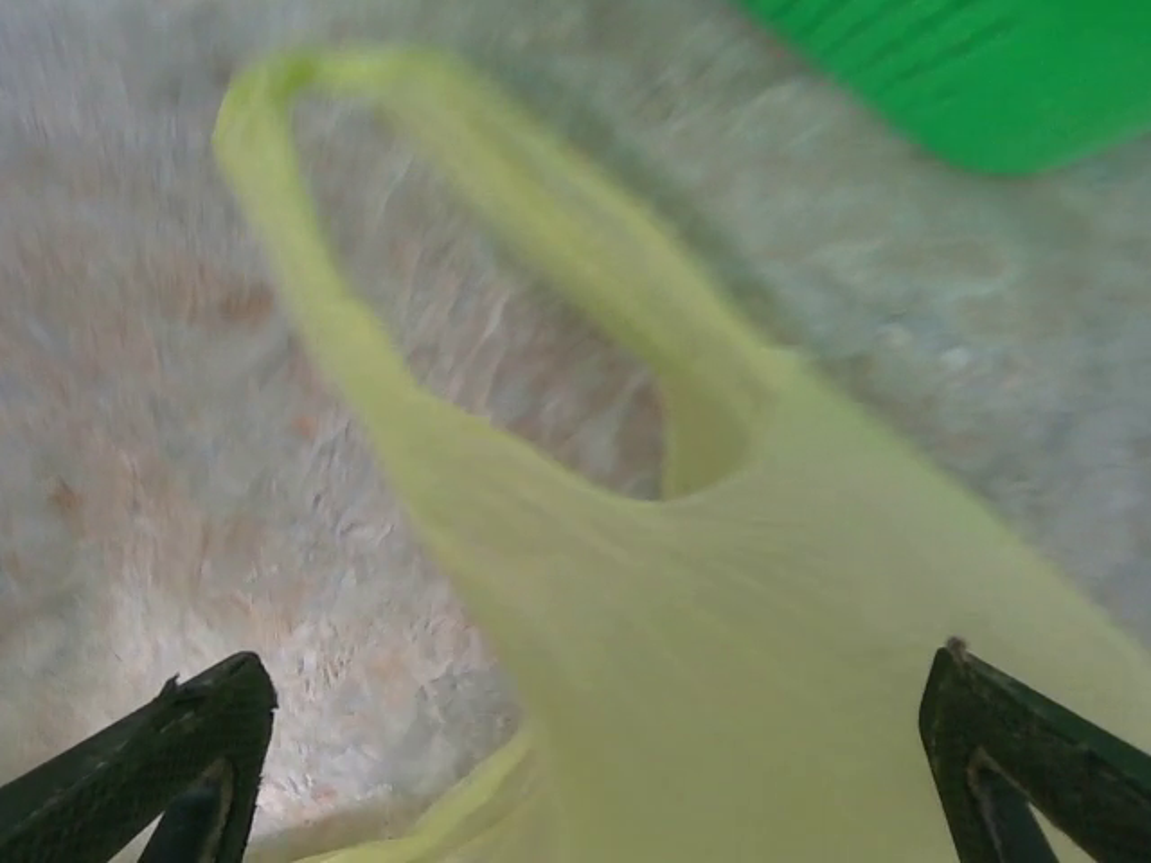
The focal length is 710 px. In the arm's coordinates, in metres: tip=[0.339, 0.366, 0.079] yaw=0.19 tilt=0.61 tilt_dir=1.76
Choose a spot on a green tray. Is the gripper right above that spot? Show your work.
Green tray: pixel (970, 74)
Going straight down, the gripper lands at: (596, 629)
Offset right in the picture ≈ 0.079 m
Offset up in the picture ≈ 0.115 m
Picture right, in the arm's axes = (cos(yaw), sin(yaw)) = (cos(0.19), sin(0.19)) = (0.982, 0.189)
Picture up, in the arm's axes = (-sin(yaw), cos(yaw)) = (-0.189, 0.982)
Move = offset right · picture right + offset up · picture up = 0.079 · (0.982, 0.189) + 0.115 · (-0.189, 0.982) = (0.056, 0.128) m
Target = tip + move = (0.339, 0.366) + (0.056, 0.128) = (0.395, 0.494) m
Distance to move = √(0.056² + 0.128²) = 0.140 m
Lined up (within 0.02 m)? 0.140 ≥ 0.02, so no
